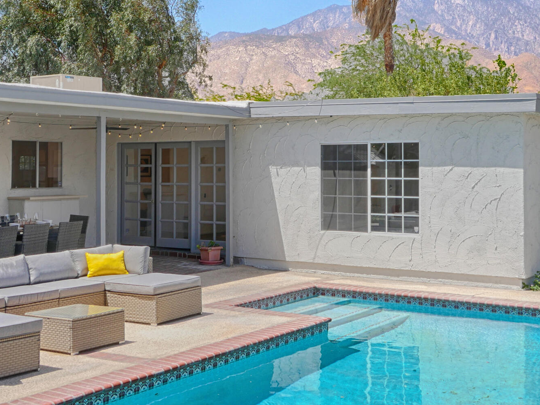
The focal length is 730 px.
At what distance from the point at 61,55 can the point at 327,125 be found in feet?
63.8

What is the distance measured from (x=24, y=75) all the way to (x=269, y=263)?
18.8m

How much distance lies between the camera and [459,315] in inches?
376

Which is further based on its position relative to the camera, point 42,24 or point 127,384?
point 42,24

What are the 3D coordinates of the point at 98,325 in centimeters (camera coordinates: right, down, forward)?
(-163, 116, 708)

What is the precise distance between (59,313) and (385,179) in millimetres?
5808

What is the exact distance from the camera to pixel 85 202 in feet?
47.9

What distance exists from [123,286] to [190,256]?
5.74m

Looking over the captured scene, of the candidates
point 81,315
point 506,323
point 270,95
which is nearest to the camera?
point 81,315

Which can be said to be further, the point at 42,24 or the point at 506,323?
the point at 42,24

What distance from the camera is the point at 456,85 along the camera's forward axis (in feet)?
59.6

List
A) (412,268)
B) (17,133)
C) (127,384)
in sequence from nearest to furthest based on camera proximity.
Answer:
(127,384) → (412,268) → (17,133)

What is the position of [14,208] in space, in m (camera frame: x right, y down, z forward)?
(-4.59, 0.09, 13.39)

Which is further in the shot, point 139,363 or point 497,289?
point 497,289

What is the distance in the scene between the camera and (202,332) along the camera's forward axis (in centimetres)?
773

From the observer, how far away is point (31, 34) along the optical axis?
2792 centimetres

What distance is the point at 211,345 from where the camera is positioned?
7.04 metres

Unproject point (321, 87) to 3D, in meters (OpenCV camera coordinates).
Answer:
(1.90, -4.27, 26.90)

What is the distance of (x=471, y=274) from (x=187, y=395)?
18.8ft

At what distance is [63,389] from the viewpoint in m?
5.68

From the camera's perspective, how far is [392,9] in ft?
63.8

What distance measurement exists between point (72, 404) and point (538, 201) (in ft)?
24.7

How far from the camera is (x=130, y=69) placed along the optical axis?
27558 mm
